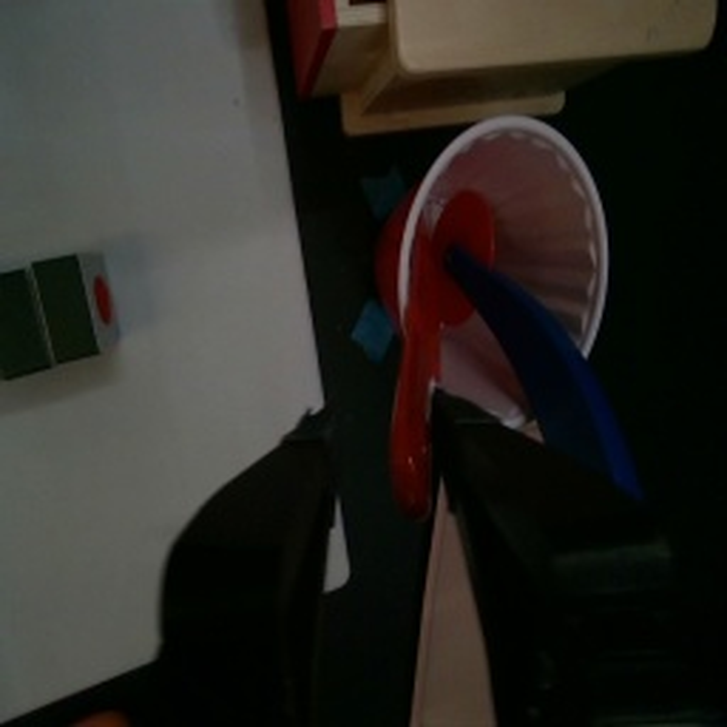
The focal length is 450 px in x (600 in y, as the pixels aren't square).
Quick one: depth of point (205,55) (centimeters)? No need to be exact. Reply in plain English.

It's roughly 24 cm from the lens.

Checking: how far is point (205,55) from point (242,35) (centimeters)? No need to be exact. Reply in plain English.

Just about 2 cm.

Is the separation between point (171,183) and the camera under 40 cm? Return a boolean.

True

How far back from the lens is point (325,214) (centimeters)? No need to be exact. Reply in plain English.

Approximately 27 cm.

